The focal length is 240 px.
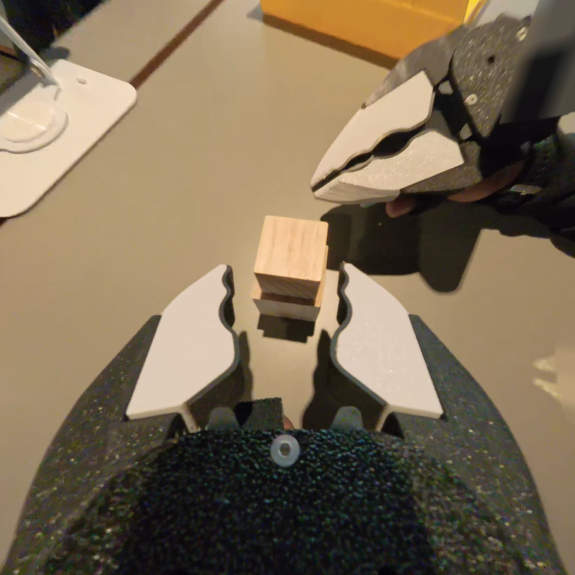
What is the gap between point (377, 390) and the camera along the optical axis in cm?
6.6

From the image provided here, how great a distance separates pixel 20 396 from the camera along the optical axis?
7.90 inches

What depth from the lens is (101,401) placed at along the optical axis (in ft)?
0.204

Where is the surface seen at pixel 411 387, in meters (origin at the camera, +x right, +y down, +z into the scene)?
(0.035, 0.028, 0.067)

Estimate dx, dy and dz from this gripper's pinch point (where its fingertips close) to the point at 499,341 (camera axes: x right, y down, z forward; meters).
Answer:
(0.181, 0.056, 0.062)

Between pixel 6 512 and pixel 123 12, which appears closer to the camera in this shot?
pixel 6 512

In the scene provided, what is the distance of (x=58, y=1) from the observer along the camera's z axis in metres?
1.021

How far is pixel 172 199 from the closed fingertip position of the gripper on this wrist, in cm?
19.3

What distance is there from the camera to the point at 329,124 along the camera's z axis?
0.291 m

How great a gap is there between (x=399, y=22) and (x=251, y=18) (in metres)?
0.221

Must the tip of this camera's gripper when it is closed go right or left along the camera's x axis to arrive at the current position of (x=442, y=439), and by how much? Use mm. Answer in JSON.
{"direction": "right", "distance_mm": 36}

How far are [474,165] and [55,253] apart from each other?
365mm

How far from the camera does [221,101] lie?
308 mm

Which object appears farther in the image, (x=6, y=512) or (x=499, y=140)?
(x=6, y=512)

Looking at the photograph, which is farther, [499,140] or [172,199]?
[172,199]

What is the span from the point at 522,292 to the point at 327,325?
0.591 feet

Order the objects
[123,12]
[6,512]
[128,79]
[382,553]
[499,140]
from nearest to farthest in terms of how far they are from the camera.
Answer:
[382,553] → [499,140] → [6,512] → [128,79] → [123,12]

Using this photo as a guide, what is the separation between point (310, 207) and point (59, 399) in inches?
11.09

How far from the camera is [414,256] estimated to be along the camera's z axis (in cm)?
23.3

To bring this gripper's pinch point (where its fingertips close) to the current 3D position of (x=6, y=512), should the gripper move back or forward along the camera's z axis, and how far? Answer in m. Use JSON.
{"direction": "forward", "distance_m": 0.031}

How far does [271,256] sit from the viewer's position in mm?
139

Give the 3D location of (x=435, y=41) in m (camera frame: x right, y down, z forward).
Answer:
(0.089, -0.148, 0.145)

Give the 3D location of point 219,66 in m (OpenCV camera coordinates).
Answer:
(-0.093, -0.303, 0.331)

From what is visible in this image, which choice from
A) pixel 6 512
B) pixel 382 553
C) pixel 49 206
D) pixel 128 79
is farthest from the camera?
pixel 128 79

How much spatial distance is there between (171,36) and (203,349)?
49.9cm

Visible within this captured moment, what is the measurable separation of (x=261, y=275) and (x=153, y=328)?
6.7 cm

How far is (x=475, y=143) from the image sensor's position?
0.147 metres
